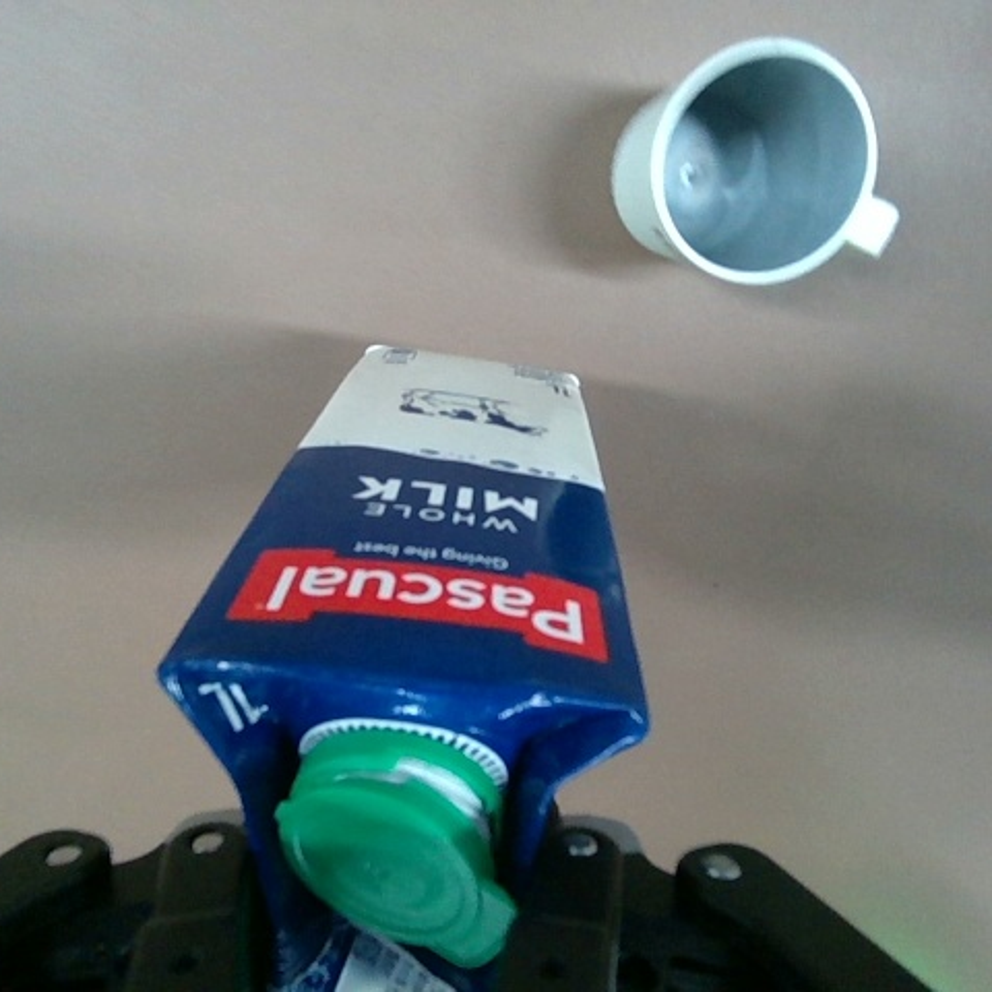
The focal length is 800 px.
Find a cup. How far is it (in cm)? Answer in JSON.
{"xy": [747, 166], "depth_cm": 37.9}
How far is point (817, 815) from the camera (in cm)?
51.4
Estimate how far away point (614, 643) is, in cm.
12.0
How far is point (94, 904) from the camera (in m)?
0.107
